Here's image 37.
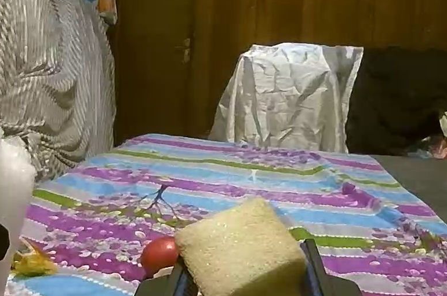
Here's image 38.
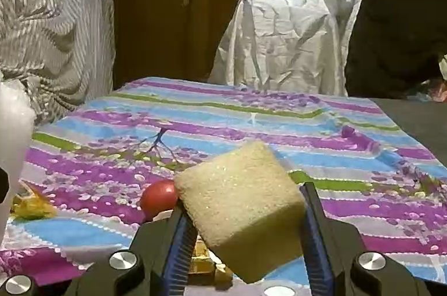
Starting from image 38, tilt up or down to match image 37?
up
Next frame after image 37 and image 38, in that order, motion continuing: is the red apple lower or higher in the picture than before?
higher
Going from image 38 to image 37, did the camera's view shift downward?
no
